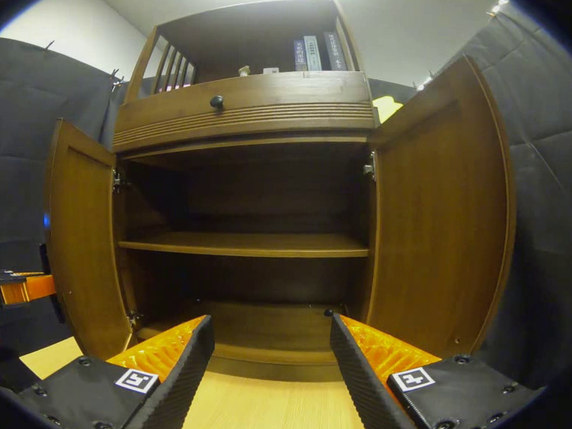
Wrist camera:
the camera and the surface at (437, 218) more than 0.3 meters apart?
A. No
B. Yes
A. No
